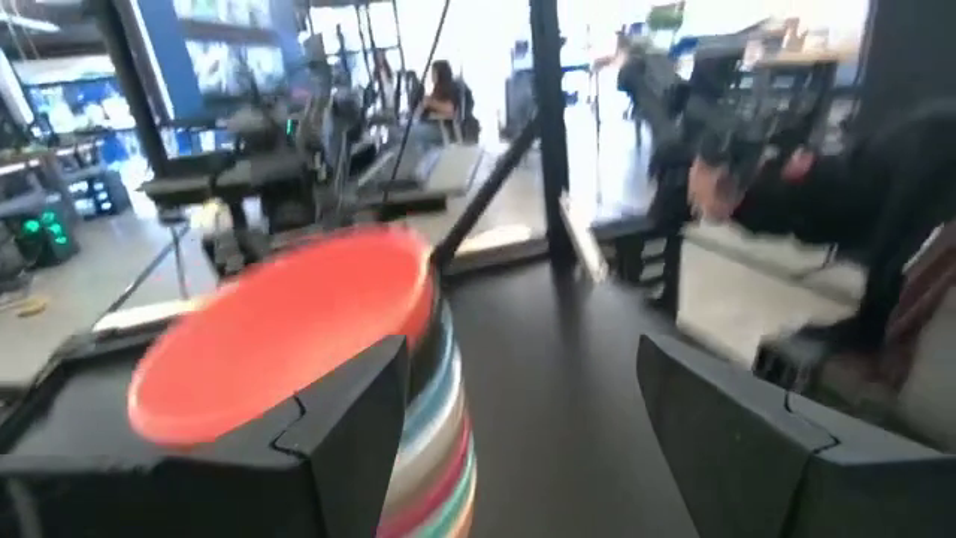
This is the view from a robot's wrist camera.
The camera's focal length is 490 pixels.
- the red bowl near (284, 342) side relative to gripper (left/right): Left
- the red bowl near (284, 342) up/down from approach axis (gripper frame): 78 millimetres down
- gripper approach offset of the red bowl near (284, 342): 153 millimetres
